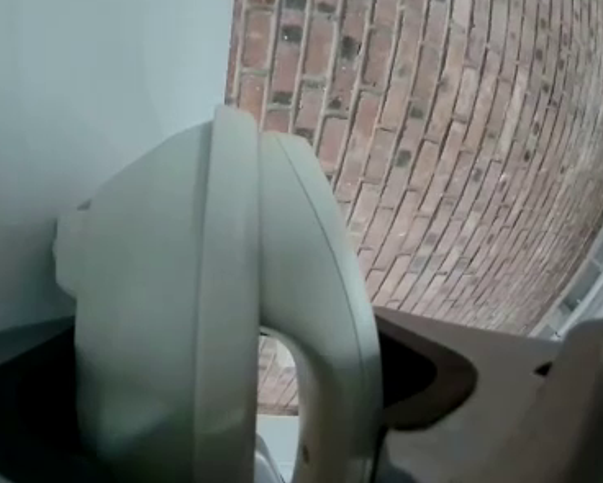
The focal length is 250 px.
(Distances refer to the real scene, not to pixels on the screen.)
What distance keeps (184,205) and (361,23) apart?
0.51 m

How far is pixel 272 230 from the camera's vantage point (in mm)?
68

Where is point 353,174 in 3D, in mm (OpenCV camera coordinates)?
(116, -142, 538)

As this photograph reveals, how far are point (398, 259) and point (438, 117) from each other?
14.92 inches

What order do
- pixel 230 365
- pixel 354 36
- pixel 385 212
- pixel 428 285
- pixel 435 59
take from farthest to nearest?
pixel 428 285 > pixel 385 212 > pixel 435 59 > pixel 354 36 > pixel 230 365

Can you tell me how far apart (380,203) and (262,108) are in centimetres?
34.9

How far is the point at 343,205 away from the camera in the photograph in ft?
1.91

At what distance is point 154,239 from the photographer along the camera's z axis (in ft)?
0.19

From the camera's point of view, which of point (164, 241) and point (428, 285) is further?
point (428, 285)

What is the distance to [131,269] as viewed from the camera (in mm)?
56

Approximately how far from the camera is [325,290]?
69 mm

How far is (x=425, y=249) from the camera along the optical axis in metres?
0.71

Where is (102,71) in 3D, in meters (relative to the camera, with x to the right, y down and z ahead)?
(-0.078, -0.068, 0.063)

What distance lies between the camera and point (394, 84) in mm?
436

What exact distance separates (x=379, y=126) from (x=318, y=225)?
49.8cm

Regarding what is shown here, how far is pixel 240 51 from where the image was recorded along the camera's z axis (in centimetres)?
35.1

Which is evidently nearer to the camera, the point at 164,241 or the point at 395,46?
the point at 164,241
